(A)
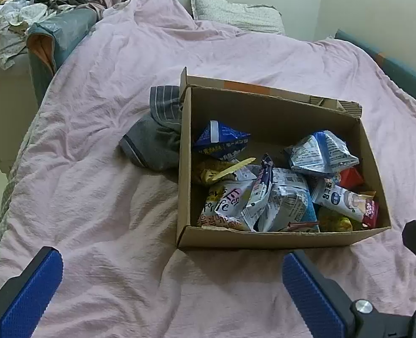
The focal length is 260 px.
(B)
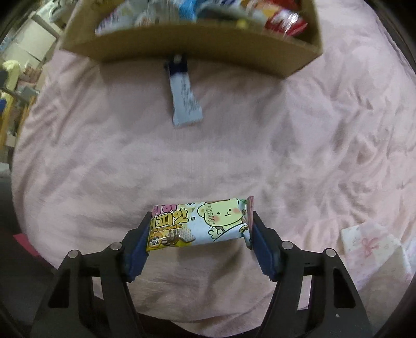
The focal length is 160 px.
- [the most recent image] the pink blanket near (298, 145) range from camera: 13 centimetres
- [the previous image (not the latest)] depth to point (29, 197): 30 centimetres
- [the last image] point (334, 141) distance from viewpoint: 13 centimetres
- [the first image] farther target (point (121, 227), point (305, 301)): Point (121, 227)
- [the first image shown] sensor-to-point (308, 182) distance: 34 centimetres
